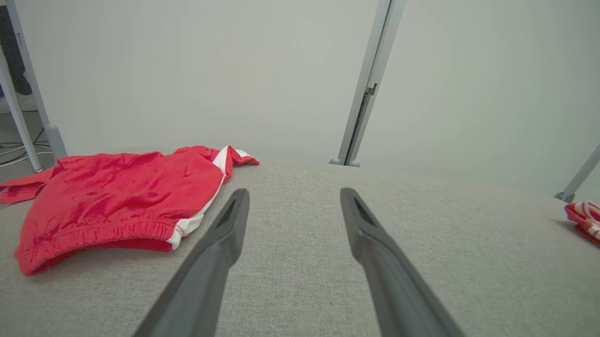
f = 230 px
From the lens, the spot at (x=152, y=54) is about 63.6 cm away.
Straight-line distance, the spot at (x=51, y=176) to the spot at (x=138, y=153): 14.0 cm.
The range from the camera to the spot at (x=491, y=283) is 24.2 cm.
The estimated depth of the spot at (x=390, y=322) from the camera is 5.9 cm.
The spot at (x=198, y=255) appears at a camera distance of 7.1 cm.
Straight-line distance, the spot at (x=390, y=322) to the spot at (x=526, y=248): 38.5 cm.
